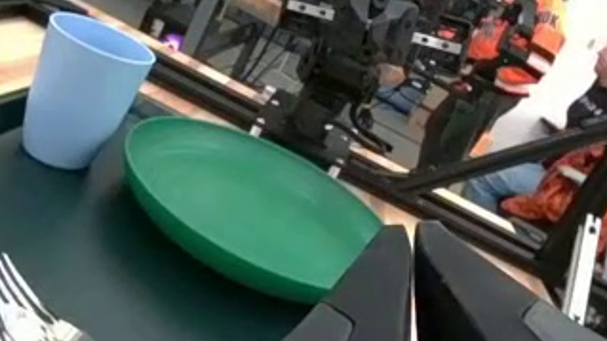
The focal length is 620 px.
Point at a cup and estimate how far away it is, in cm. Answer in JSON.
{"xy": [94, 61], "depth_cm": 41.6}
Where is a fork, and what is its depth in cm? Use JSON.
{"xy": [73, 340], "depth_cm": 30.7}
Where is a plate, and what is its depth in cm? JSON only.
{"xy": [242, 202], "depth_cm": 54.5}
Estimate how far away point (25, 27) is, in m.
0.69
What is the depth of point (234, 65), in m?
2.68
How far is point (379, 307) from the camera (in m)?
0.07
